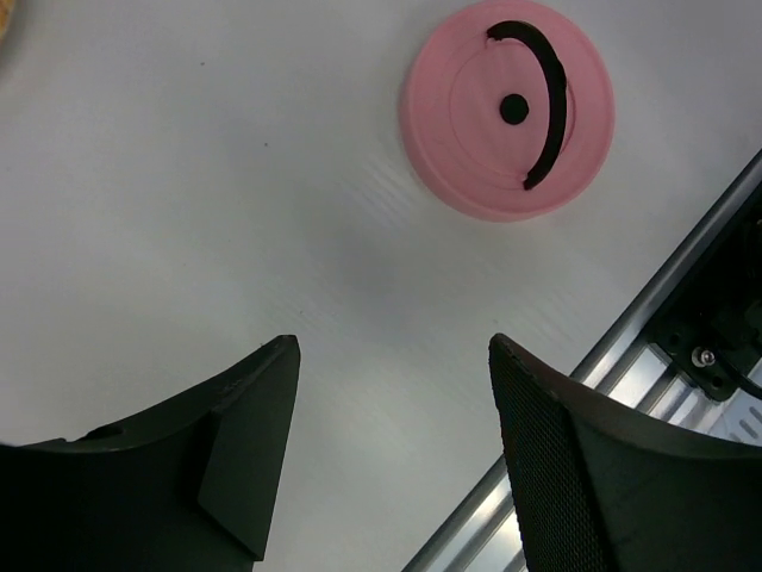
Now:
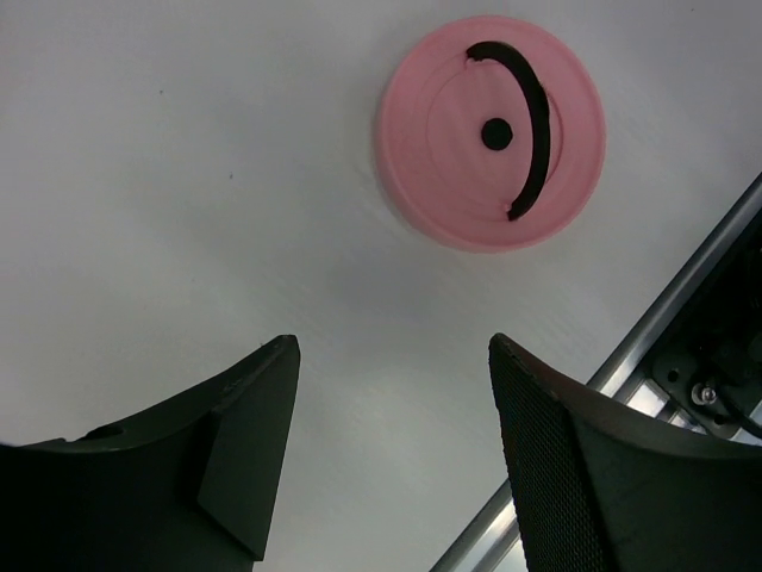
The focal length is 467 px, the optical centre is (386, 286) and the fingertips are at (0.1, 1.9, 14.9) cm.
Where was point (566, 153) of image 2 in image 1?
[578, 127]
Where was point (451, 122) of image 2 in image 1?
[472, 96]
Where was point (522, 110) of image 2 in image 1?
[538, 85]
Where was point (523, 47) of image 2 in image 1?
[542, 26]
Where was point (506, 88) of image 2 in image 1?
[524, 67]
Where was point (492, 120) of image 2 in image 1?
[509, 96]
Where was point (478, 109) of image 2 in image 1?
[497, 85]
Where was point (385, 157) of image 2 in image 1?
[410, 127]
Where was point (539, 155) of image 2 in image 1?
[555, 126]
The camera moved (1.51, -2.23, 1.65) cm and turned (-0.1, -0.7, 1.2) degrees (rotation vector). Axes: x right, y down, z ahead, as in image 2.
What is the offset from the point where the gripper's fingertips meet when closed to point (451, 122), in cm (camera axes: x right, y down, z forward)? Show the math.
Same point in image 1: (472, 96)
Lens distortion: small
With the camera's turn undone = (472, 96) rotated by (0.1, 0.7, -1.2) degrees = (474, 93)
Parallax in y = 93 - 122 = -29 px
Pixels from centre = 93 - 286 = -193 px
Depth = (focal length * move down - pixels from centre * move ahead) / parallax = (467 * (-2.23) - (-193) * 1.65) / (-29) = (-1041.41 - (-318.45)) / (-29) = -722.96 / (-29) = 24.9 cm
Right of the camera = (x - centre x) * depth / focal length = (451 - 386) * 24.9 / 467 = 3.5 cm
Down from the camera = (y - centre y) * depth / focal length = (122 - 286) * 24.9 / 467 = -8.7 cm
From the fingertips = (right, down, depth) - fingertips = (3.5, -8.7, 24.9) - (0.1, 1.9, 14.9) = (3.4, -10.6, 10.0) cm
Between the fingers? no
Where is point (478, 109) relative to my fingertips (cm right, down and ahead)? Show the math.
Same point in image 1: (497, 85)
Lens distortion: small
With the camera's turn undone = (497, 85) rotated by (0.1, 0.7, -1.2) degrees = (499, 81)
Parallax in y = 81 - 109 = -28 px
Pixels from centre = 81 - 286 = -205 px
Depth = (focal length * move down - pixels from centre * move ahead) / parallax = (467 * (-2.23) - (-205) * 1.65) / (-28) = (-1041.41 - (-338.25)) / (-28) = -703.16 / (-28) = 25.1 cm
Right of the camera = (x - centre x) * depth / focal length = (478 - 386) * 25.1 / 467 = 4.9 cm
Down from the camera = (y - centre y) * depth / focal length = (109 - 286) * 25.1 / 467 = -9.5 cm
From the fingertips = (right, down, depth) - fingertips = (4.9, -9.5, 25.1) - (0.1, 1.9, 14.9) = (4.8, -11.4, 10.2) cm
Between the fingers? no
